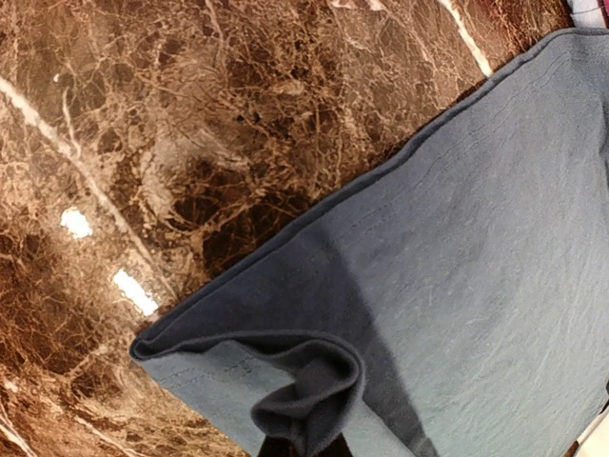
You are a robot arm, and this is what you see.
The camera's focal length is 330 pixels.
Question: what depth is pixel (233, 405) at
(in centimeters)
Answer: 14.0 cm

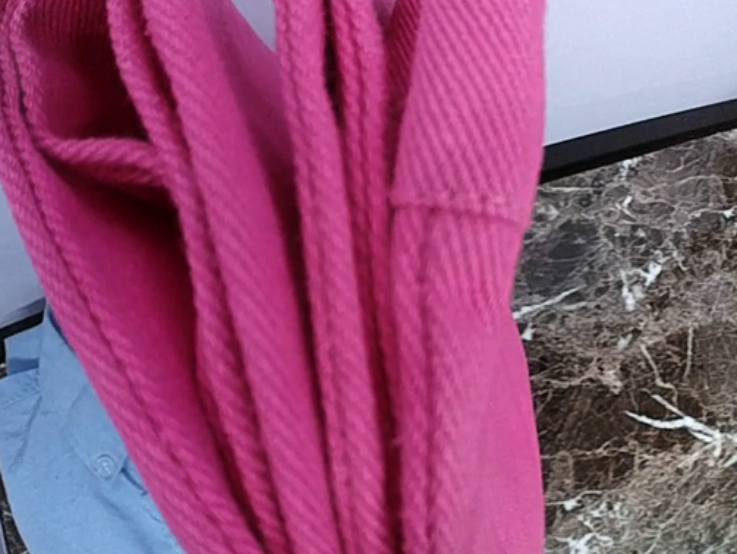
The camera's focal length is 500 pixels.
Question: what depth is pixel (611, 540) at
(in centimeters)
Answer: 26.2 cm

